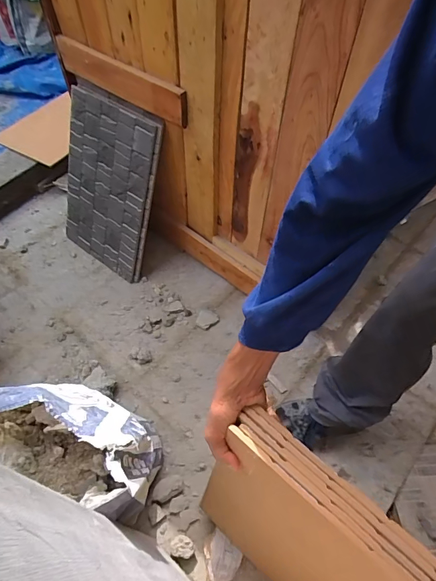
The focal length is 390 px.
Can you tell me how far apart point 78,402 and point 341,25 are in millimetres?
636

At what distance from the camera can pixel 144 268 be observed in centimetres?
113.1

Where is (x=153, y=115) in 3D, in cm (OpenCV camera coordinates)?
(-14.5, -39.5, 88.1)

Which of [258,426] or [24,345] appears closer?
[258,426]

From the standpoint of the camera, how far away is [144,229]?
1.031 m

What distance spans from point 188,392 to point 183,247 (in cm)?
43.8

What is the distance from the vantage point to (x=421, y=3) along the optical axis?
217 millimetres

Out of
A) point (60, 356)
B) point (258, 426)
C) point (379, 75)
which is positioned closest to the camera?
point (379, 75)

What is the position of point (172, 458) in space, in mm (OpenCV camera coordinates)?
(-101, 369, 857)

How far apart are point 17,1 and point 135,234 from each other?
1463 millimetres

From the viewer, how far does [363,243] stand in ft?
1.056

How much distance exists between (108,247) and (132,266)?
0.317ft

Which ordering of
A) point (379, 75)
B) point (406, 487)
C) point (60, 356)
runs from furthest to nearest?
point (60, 356) → point (406, 487) → point (379, 75)

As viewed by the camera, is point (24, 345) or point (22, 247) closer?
point (24, 345)

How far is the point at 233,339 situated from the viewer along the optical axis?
104.4cm

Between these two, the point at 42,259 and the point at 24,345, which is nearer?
the point at 24,345

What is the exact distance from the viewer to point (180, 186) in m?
1.030

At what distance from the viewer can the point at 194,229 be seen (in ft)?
3.558

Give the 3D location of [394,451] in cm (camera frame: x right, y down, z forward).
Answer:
(39.6, 36.3, 87.8)

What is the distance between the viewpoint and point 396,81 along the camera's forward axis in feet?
0.754

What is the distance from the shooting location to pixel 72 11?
2.846ft

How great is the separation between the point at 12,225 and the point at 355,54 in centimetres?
111.3

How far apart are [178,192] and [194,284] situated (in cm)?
26.1
